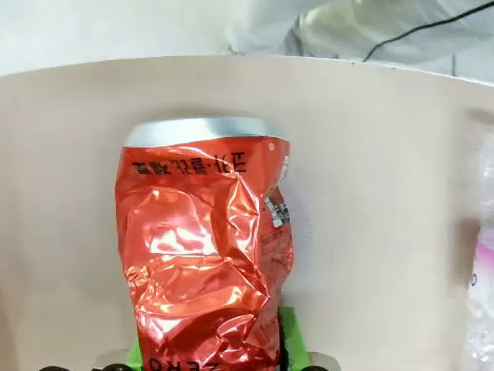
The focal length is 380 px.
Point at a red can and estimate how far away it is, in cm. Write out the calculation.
Location: (206, 250)
Opposite edges: (131, 291), (279, 285)
Apparent span = sqrt((279 - 131)**2 + (291 - 285)**2) = 148 px
Real span ~ 4.5 cm
Depth = focal length * real span / apparent span = 380 * 4.5 / 148 = 11.6 cm
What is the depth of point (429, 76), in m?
0.136
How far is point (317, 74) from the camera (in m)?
0.136
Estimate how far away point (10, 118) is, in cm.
13.7
